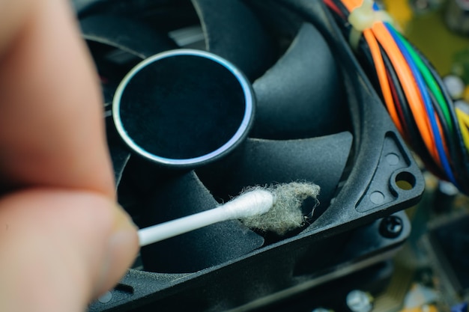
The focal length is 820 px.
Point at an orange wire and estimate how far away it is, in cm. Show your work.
Position in the image: (407, 87)
Edges: (379, 22), (440, 163)
Size in the image = √((440 − 379)² + (163 − 22)²) = 154 px
Actual size ≈ 3.4 cm
Depth = focal length × actual size ÷ size in the image = 820 × 3.4 ÷ 154 = 18.1 cm
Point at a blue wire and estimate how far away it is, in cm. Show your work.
Position in the image: (425, 103)
Edges: (386, 22), (455, 184)
Size in the image = √((455 − 386)² + (184 − 22)²) = 176 px
Actual size ≈ 3.9 cm
Depth = focal length × actual size ÷ size in the image = 820 × 3.9 ÷ 176 = 18.2 cm
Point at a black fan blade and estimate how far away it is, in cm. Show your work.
Position in the image: (282, 164)
Edges: (200, 176), (347, 156)
Size in the image = √((347 − 200)² + (176 − 156)²) = 148 px
Actual size ≈ 3.3 cm
Depth = focal length × actual size ÷ size in the image = 820 × 3.3 ÷ 148 = 18.3 cm
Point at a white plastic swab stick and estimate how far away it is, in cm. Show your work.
Position in the image: (210, 216)
Edges: (138, 239), (273, 198)
Size in the image = √((273 − 138)² + (239 − 198)²) = 141 px
Actual size ≈ 2.6 cm
Depth = focal length × actual size ÷ size in the image = 820 × 2.6 ÷ 141 = 15.1 cm
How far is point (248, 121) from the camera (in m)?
0.177
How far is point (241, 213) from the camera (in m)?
0.155
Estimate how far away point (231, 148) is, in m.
0.173
